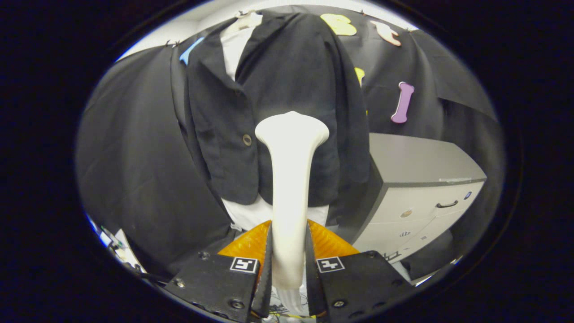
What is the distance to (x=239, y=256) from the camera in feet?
0.234

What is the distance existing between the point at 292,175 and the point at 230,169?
10.34 inches

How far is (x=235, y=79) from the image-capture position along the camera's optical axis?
24.6 centimetres

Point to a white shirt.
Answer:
[235, 47]

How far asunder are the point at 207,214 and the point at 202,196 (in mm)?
206

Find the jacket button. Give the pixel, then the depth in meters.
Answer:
(247, 140), 0.300 meters

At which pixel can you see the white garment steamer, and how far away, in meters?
(290, 179), 0.132 meters

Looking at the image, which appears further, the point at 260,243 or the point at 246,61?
the point at 246,61

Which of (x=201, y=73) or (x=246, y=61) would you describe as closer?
(x=246, y=61)

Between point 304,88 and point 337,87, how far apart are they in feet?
0.261

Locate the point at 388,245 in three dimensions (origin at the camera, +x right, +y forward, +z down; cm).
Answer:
(39.6, 38.7, 38.3)

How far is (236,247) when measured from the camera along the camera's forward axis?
82mm

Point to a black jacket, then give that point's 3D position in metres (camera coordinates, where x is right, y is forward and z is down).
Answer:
[287,90], at (-0.008, 0.248, -0.163)

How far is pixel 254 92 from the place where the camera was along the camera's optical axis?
0.837ft

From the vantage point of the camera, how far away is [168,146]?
26.37 inches

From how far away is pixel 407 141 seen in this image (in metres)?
0.380

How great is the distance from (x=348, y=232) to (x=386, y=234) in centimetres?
19.0

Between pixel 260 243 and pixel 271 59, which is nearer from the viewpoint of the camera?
pixel 260 243

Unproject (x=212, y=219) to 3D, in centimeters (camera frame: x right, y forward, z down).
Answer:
(-70.0, 106.0, 57.7)

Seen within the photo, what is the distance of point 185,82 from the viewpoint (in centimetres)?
28.1

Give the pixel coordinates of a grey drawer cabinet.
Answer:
(417, 193)

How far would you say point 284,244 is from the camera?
105 millimetres
